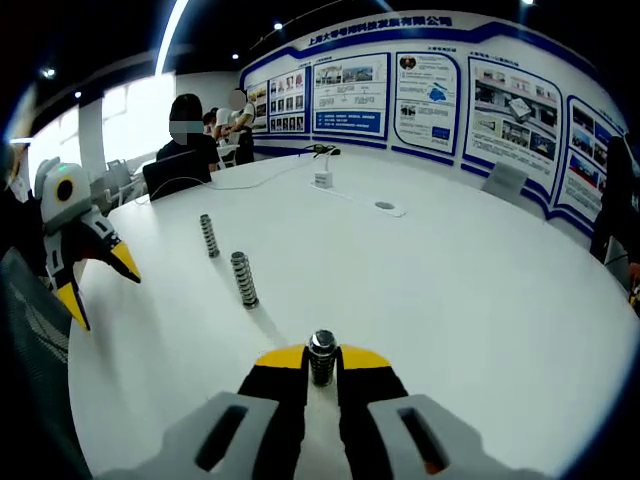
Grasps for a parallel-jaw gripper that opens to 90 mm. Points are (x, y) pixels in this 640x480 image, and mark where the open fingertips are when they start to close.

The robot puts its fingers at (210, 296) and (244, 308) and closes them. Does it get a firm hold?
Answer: No

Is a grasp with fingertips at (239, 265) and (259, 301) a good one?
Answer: Yes

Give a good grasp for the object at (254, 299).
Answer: [[224, 284], [265, 278]]

